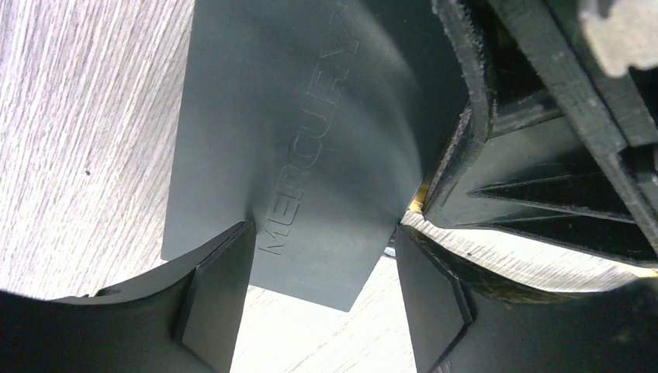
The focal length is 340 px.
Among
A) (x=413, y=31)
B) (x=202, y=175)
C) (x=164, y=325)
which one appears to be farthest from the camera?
(x=202, y=175)

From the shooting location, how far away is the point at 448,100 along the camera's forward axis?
0.122 meters

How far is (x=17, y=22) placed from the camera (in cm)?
13.5

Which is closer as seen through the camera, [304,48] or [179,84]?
[304,48]

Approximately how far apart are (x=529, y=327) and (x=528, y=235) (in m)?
0.082

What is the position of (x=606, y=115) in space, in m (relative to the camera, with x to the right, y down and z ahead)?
(0.047, -0.012, 0.056)

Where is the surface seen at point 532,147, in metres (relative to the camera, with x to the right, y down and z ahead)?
(0.051, -0.010, 0.083)

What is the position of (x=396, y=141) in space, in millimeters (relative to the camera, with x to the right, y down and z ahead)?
(26, -18, 129)

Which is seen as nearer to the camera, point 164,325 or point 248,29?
point 164,325

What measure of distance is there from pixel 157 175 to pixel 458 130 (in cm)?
14.2

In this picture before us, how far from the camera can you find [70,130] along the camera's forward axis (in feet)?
0.519

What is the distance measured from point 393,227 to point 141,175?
12.7cm

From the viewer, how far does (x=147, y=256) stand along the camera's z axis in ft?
0.643

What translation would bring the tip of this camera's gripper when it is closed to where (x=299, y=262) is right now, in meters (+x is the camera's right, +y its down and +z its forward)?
(-0.011, 0.017, 0.008)

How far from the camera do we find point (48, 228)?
18.8 centimetres

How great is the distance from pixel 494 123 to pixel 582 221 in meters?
0.060

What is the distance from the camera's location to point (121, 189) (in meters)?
0.174

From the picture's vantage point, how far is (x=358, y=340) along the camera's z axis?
22.6cm

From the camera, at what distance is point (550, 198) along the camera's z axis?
3.74 inches

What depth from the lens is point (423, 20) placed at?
110 mm

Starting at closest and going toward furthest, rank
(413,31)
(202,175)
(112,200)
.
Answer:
(413,31)
(202,175)
(112,200)

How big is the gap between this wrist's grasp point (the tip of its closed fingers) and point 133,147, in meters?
0.100

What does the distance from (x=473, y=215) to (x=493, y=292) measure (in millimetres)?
64

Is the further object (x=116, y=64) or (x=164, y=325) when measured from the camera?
(x=116, y=64)

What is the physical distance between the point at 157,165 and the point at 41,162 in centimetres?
6.0

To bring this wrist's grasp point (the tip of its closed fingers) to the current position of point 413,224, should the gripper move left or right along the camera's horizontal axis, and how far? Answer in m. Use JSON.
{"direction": "right", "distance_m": 0.048}

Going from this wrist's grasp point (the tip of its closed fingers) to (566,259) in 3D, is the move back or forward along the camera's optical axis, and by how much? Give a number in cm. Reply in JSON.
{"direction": "forward", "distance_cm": 3.5}
